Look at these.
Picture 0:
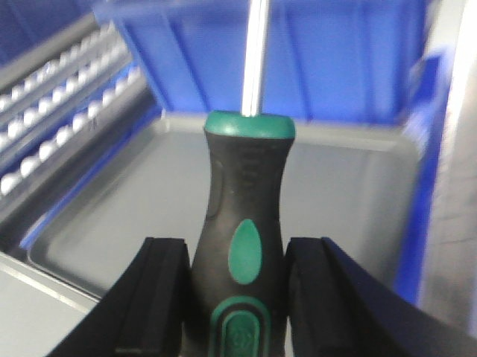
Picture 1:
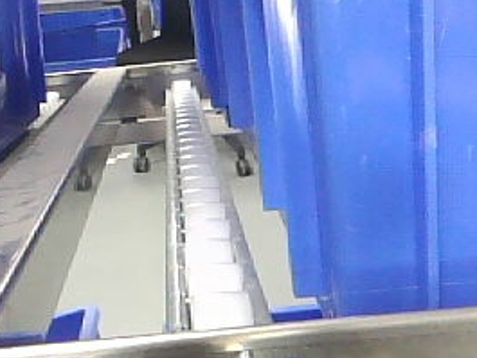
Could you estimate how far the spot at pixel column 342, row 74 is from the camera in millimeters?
261 millimeters
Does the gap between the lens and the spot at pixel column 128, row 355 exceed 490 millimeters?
no
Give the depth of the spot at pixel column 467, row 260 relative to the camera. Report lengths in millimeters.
272 millimeters
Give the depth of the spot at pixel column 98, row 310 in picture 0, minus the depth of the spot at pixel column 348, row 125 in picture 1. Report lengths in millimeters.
-182 millimeters
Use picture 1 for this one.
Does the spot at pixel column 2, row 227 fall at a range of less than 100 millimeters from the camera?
no
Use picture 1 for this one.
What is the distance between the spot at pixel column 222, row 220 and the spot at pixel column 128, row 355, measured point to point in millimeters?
207 millimeters
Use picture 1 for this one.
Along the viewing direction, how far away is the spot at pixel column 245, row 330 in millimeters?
217 millimeters
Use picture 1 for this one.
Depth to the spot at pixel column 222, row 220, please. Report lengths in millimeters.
431 millimeters
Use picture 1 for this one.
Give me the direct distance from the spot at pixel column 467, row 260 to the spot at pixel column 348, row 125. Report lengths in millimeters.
55 millimeters
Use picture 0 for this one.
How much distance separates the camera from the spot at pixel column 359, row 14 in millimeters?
297 millimeters
